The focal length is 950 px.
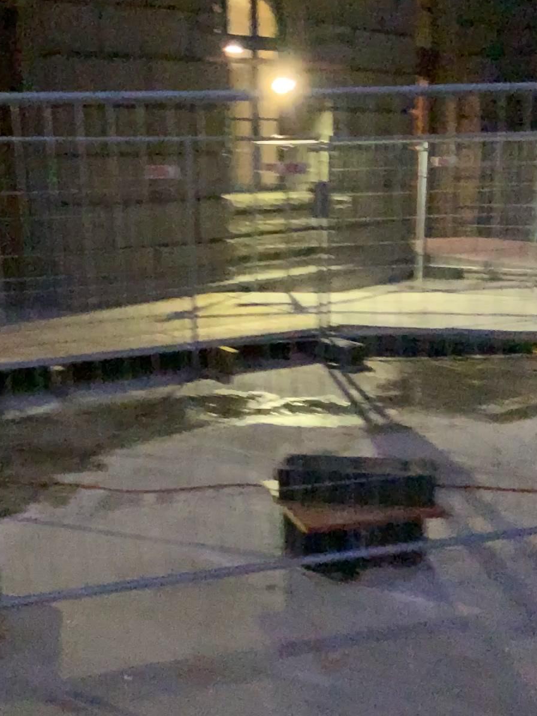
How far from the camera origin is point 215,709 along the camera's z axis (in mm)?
2964

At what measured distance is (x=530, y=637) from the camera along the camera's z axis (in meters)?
3.47

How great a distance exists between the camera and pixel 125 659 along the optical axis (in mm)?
3294

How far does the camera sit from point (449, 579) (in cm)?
393

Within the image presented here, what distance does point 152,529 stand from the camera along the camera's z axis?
4.40 meters

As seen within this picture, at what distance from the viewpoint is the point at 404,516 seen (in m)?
4.00

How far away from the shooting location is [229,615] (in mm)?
3622

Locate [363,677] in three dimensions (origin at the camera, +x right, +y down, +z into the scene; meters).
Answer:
(0.31, 1.06, 3.16)

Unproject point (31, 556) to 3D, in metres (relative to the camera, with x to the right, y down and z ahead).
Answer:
(-1.05, 0.88, 4.14)

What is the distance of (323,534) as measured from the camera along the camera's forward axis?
3.99 metres

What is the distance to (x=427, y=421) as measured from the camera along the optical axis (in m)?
3.83
